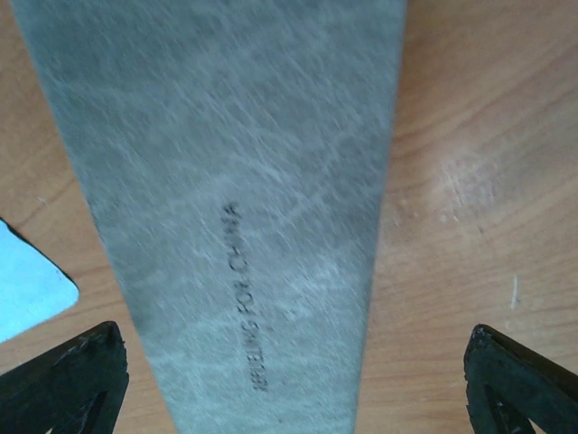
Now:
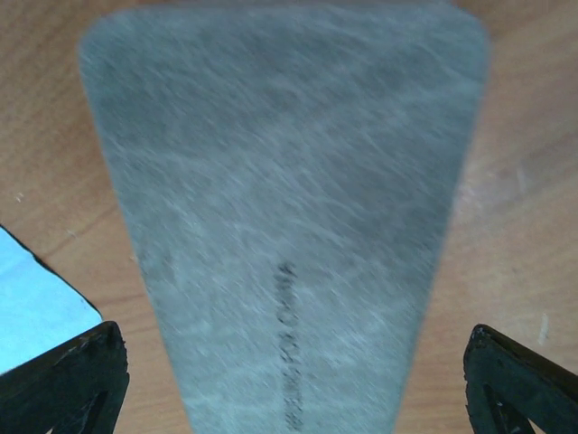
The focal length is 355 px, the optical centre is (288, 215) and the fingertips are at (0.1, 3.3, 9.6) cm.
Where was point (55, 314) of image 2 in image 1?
[32, 287]
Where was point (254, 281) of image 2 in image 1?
[202, 225]
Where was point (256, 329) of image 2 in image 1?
[209, 278]
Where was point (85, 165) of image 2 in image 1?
[50, 128]
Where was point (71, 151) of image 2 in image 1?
[36, 114]
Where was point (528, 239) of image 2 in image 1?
[492, 194]
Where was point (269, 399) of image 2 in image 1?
[231, 356]
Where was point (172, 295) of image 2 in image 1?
[125, 242]
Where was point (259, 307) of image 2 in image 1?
[210, 254]
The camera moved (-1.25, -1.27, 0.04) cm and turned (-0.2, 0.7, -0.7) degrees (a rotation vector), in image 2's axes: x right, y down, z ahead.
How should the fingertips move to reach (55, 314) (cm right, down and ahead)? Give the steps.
In image 1: (32, 287)
Lens distortion: small
With the camera's turn undone = (32, 287) rotated by (0.2, -0.7, 0.7) degrees = (25, 283)
Parallax in y = 283 - 314 = -31 px
Pixels from centre = 283 - 215 = 68 px
Depth = (focal length * move down - pixels from centre * move ahead) / parallax = (355 * (-1.27) - 68 * 0.04) / (-31) = (-450.85 - 2.72) / (-31) = -453.57 / (-31) = 14.6 cm
Right of the camera = (x - centre x) * depth / focal length = (55 - 288) * 14.6 / 355 = -9.6 cm
Down from the camera = (y - centre y) * depth / focal length = (314 - 215) * 14.6 / 355 = 4.1 cm
Offset = (right, down, depth) - fingertips = (-9.6, 4.1, 14.6) - (0.1, 3.3, 9.6) = (-9.7, 0.8, 5.0) cm
Between the fingers? no
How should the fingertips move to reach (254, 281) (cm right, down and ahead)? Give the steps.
In image 1: (202, 225)
Lens distortion: small
With the camera's turn undone = (202, 225) rotated by (0.2, -0.7, 0.7) degrees = (197, 223)
Parallax in y = 223 - 281 = -58 px
Pixels from centre = 223 - 215 = 8 px
Depth = (focal length * move down - pixels from centre * move ahead) / parallax = (355 * (-1.27) - 8 * 0.04) / (-58) = (-450.85 - 0.32) / (-58) = -451.17 / (-58) = 7.8 cm
Right of the camera = (x - centre x) * depth / focal length = (254 - 288) * 7.8 / 355 = -0.7 cm
Down from the camera = (y - centre y) * depth / focal length = (281 - 215) * 7.8 / 355 = 1.5 cm
Offset = (right, down, depth) - fingertips = (-0.7, 1.5, 7.8) - (0.1, 3.3, 9.6) = (-0.8, -1.8, -1.8) cm
Between the fingers? no
